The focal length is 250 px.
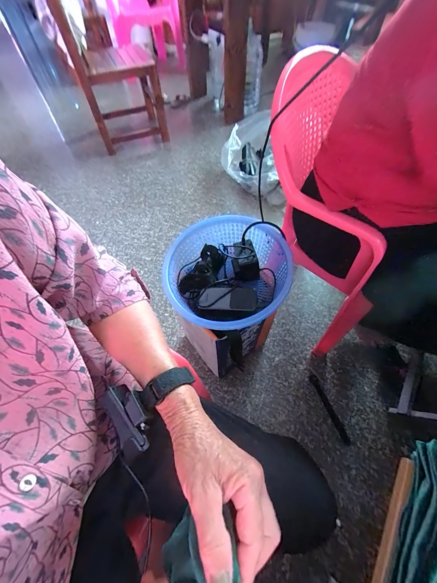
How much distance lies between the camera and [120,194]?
131.2 cm

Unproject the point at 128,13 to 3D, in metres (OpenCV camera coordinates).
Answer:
(-0.594, -1.838, 1.615)

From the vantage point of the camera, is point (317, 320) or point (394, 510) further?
point (317, 320)

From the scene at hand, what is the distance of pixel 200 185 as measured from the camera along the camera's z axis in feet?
4.410

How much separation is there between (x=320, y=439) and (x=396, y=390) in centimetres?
28.2

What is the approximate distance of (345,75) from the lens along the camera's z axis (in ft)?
1.989

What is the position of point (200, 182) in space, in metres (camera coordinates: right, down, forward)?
(-0.099, -0.599, 1.357)

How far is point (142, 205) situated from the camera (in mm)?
1258

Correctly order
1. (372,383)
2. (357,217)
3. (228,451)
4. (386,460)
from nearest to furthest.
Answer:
(228,451)
(357,217)
(386,460)
(372,383)

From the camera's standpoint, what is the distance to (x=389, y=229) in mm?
469

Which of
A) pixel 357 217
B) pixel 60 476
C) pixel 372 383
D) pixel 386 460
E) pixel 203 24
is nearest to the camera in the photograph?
pixel 60 476

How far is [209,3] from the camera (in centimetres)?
138.9

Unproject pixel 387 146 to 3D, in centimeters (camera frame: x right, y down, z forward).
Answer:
(27.2, -23.3, 39.7)

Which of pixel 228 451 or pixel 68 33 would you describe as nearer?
pixel 228 451

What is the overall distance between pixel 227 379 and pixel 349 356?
42.3cm

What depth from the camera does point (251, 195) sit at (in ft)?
4.275

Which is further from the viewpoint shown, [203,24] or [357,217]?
[203,24]

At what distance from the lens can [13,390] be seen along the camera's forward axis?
0.755 ft

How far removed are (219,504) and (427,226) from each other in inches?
20.37

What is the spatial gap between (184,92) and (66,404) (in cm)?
218.5

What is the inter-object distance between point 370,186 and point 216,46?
1.598 metres

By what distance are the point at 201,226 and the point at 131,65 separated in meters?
1.234

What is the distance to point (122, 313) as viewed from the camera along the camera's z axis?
12.29 inches
